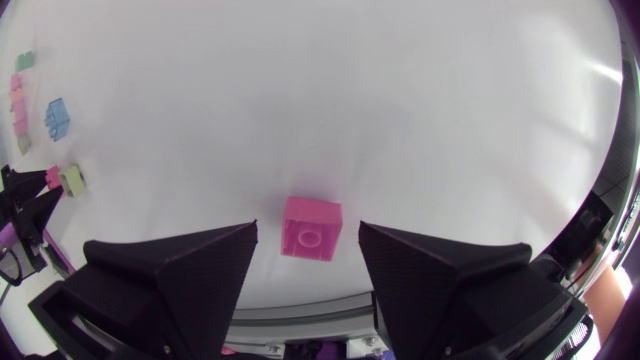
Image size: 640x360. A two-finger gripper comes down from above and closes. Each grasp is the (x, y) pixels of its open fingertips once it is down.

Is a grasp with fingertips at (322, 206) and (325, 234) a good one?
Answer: No

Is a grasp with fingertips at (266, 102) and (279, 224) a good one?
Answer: No

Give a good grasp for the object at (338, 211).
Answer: [[268, 215], [354, 226]]

